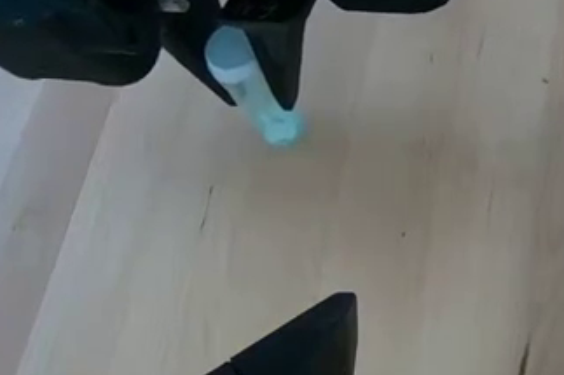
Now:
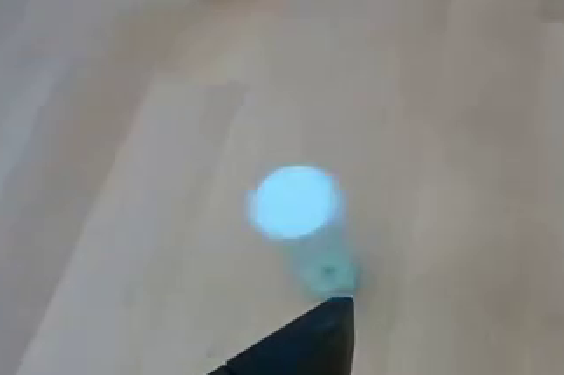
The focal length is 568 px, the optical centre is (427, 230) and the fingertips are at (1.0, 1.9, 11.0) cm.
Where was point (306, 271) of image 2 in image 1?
[257, 119]
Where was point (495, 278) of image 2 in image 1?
[420, 131]
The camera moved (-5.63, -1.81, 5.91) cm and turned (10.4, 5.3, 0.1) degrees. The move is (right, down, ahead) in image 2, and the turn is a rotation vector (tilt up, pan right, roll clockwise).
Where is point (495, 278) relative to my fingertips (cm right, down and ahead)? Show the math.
Same point in image 1: (420, 131)
Lens distortion: small
Corrected for the turn = (420, 131) rotated by (-10.4, -5.3, -0.1) degrees = (368, 235)
Shift in x = 368 - 495 = -127 px
Pixels from centre = 368 - 427 = -59 px
Depth = (focal length * move right - pixels from centre * move ahead) / shift = (568 * (-5.63) - (-59) * 5.91) / (-127) = (-3197.84 - (-348.69)) / (-127) = -2849.15 / (-127) = 22.4 cm
Right of the camera = (x - centre x) * depth / focal length = (495 - 427) * 22.4 / 568 = 2.7 cm
Down from the camera = (y - centre y) * depth / focal length = (278 - 230) * 22.4 / 568 = 1.9 cm
Offset = (right, down, depth) - fingertips = (2.7, 1.9, 22.4) - (1.0, 1.9, 11.0) = (1.7, 0.0, 11.4) cm
Between the fingers? no
